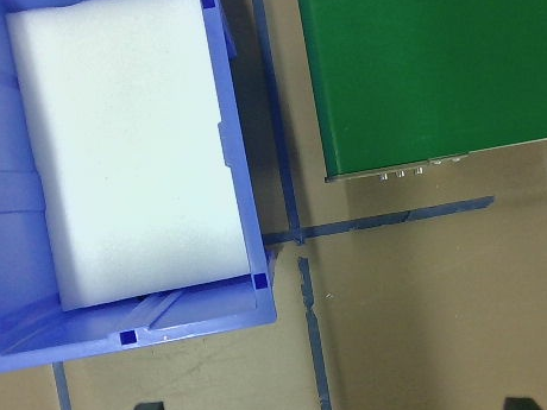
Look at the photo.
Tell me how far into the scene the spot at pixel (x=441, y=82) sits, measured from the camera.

16.8 inches

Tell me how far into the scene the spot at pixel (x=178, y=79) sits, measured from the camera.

18.7 inches

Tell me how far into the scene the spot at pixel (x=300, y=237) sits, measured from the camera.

19.8 inches

